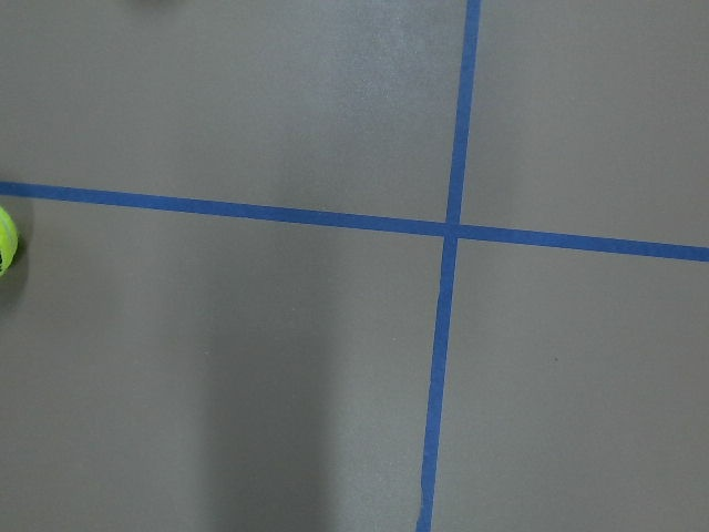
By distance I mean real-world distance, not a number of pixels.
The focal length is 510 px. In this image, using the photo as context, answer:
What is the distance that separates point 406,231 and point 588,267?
5.22 inches

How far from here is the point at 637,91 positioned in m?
0.368

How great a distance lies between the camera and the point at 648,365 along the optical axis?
361 millimetres

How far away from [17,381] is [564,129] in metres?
0.438

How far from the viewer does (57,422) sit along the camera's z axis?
1.213ft

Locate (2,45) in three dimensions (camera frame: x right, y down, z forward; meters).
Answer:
(-0.265, -0.164, 0.382)

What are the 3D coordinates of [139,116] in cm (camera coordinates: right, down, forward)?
(-15.9, -10.9, 37.7)

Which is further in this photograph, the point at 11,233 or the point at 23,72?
the point at 23,72

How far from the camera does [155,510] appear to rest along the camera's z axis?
0.366 metres

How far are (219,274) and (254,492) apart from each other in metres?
0.158

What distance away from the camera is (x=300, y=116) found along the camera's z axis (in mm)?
374

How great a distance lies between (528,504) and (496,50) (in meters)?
0.326

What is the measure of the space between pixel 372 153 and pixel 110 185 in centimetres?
19.4

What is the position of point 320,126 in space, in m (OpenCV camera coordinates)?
(-0.025, -0.100, 0.373)

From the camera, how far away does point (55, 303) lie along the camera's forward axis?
0.373m

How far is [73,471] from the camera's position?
368 millimetres

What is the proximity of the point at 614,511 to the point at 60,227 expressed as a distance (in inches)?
17.61

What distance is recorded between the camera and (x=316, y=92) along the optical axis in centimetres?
37.4

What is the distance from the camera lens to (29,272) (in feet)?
1.227
